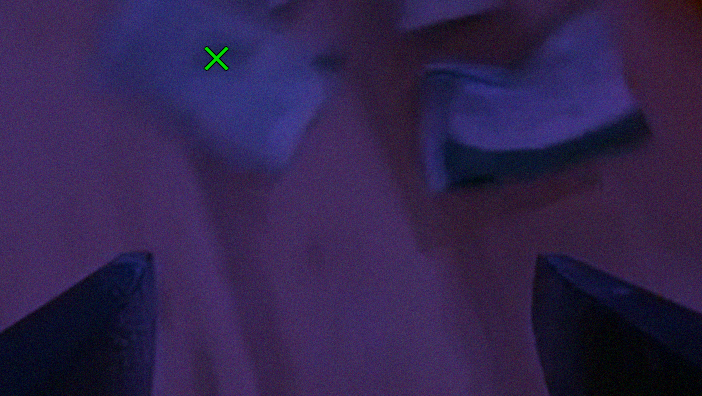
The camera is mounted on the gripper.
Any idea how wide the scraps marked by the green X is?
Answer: about 3.4 centimetres
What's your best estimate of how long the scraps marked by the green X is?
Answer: about 5.9 centimetres
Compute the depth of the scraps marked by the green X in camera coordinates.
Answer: about 19.8 centimetres
